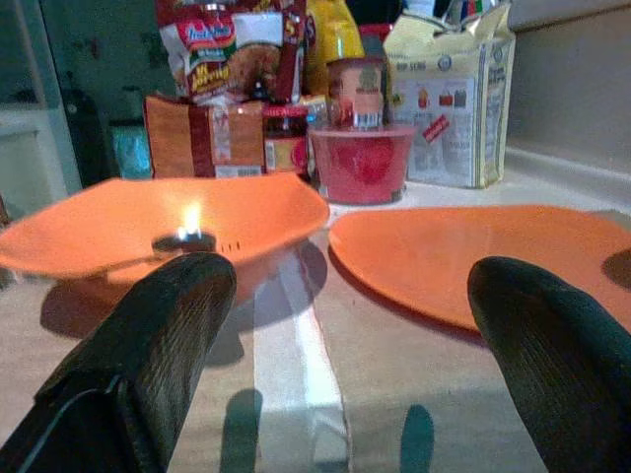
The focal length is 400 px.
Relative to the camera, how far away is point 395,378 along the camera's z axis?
0.186 metres

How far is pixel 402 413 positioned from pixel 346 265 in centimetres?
10.7

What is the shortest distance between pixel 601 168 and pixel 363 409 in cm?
43.0

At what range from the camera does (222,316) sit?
99 mm

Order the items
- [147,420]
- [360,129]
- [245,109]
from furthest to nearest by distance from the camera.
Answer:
[245,109] → [360,129] → [147,420]

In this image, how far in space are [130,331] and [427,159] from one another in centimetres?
51.7

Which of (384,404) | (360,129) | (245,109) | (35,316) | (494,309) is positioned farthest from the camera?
(245,109)

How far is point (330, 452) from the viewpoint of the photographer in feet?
0.604

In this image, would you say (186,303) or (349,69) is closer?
(186,303)

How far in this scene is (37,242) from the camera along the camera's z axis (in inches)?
8.64

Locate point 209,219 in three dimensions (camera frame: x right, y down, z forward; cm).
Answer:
(-8.6, -1.4, 31.5)

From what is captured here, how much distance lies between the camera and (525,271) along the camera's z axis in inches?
3.34

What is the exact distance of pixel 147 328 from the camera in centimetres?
6.5

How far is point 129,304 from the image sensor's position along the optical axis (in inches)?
2.79

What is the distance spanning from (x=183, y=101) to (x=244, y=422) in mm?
468

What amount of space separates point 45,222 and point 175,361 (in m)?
0.223

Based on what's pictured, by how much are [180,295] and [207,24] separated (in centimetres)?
51.5

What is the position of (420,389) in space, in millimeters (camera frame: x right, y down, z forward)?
(45, 69, 180)

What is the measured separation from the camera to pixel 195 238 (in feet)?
0.984

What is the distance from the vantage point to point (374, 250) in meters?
0.297

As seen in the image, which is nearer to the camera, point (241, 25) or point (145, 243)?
point (145, 243)

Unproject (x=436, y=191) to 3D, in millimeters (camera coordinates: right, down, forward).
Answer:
(150, -58, 516)

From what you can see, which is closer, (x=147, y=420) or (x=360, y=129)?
(x=147, y=420)
